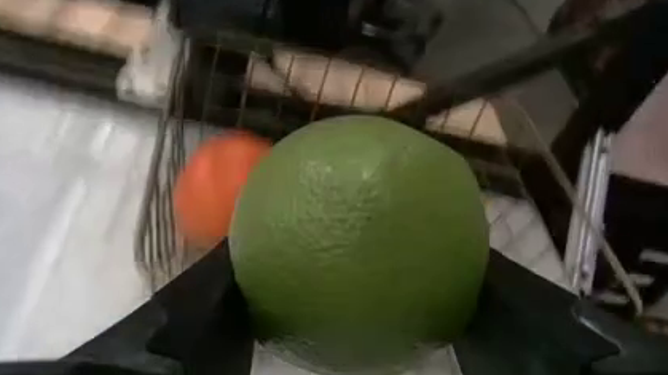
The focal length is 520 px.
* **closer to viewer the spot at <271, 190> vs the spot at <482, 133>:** spot at <271, 190>
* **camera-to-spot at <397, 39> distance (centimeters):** 258
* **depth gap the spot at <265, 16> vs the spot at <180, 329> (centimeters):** 34
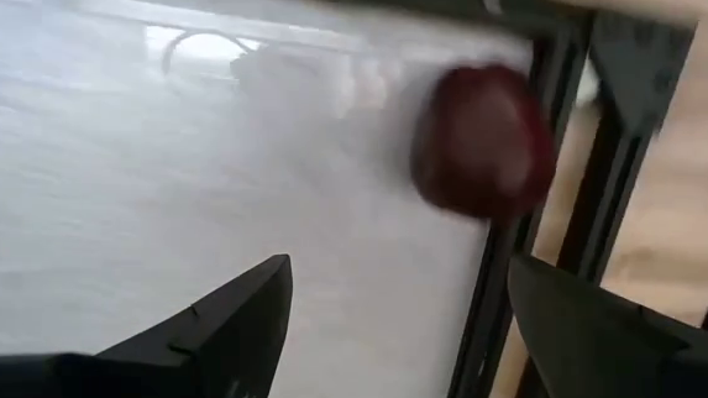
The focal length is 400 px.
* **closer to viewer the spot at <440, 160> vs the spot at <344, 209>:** spot at <440, 160>
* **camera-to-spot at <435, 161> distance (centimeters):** 19
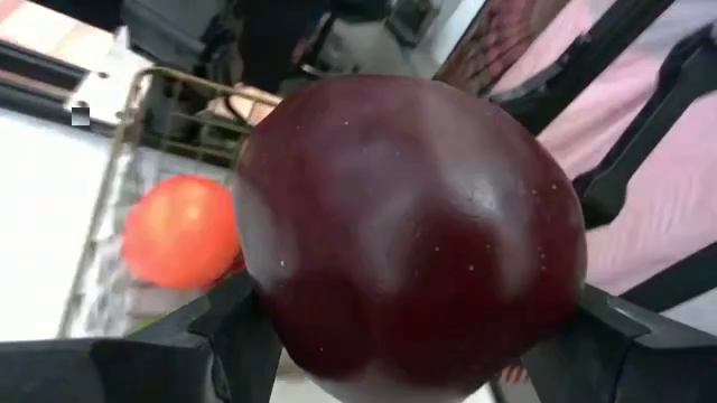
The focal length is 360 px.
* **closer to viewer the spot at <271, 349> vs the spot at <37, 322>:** spot at <271, 349>
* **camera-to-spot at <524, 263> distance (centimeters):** 6
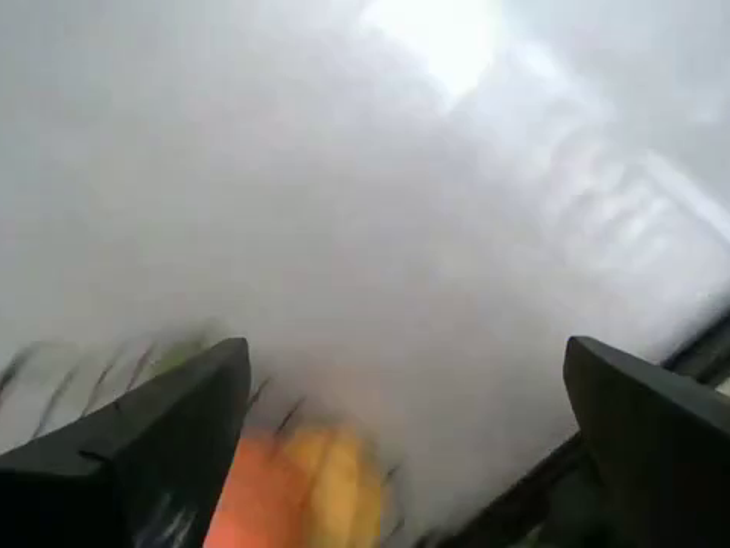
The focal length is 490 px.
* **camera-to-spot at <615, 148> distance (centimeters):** 26
